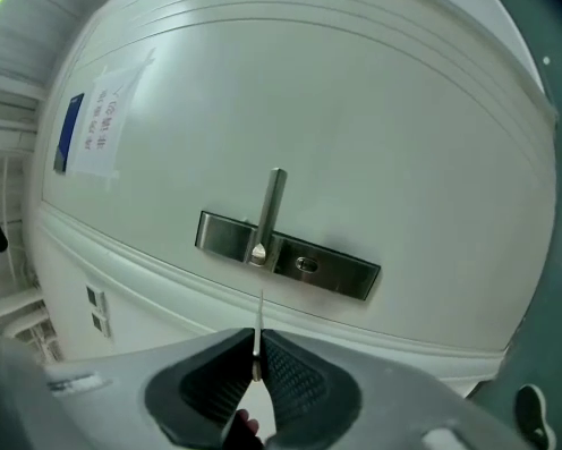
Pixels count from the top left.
please estimate depth for the keyhole seen at (305, 263)
27.2 cm.
Work out how far the spot at (161, 113) is from the camera's viewpoint.
26.7 cm.
What's the distance from my viewpoint to the spot at (173, 160)?
27.6 cm.
